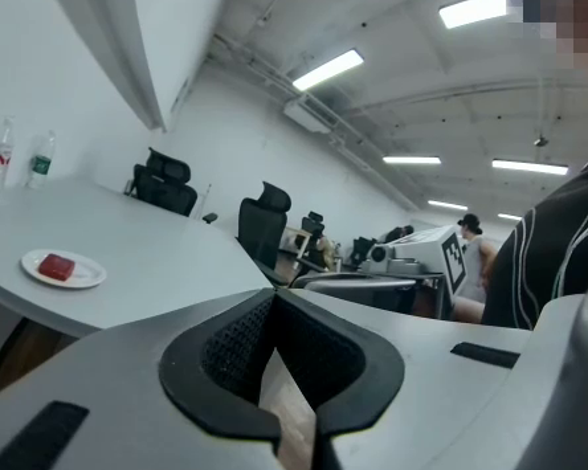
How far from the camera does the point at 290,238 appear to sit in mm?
4104

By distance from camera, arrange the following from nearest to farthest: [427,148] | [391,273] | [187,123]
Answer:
1. [391,273]
2. [187,123]
3. [427,148]

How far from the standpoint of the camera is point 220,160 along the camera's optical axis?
3.176 meters

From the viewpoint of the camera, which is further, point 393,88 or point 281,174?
point 281,174

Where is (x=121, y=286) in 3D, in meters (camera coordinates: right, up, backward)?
(-0.361, -0.129, -0.344)

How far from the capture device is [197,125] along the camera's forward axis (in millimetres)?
2816

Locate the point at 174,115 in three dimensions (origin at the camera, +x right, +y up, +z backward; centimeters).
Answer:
(-190.4, 184.0, -245.2)

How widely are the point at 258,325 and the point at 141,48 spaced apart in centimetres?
116.3

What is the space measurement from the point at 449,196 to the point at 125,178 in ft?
23.217

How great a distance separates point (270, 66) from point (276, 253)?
109.50 inches

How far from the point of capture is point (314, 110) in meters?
3.140

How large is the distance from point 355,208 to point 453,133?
2.728 m

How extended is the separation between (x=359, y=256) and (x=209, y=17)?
17.579 feet

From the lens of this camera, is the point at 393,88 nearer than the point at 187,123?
Yes

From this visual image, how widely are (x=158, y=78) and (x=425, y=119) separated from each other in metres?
3.872

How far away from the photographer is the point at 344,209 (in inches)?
187.57

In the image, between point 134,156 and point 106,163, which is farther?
point 134,156

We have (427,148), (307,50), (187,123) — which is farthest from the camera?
(427,148)

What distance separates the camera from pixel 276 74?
2.624m

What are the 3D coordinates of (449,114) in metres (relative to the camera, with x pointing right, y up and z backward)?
(2.551, 1.754, -2.410)

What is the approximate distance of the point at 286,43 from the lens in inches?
78.37

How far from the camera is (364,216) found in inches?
202.97

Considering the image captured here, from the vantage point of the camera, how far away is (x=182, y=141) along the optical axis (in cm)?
276.7
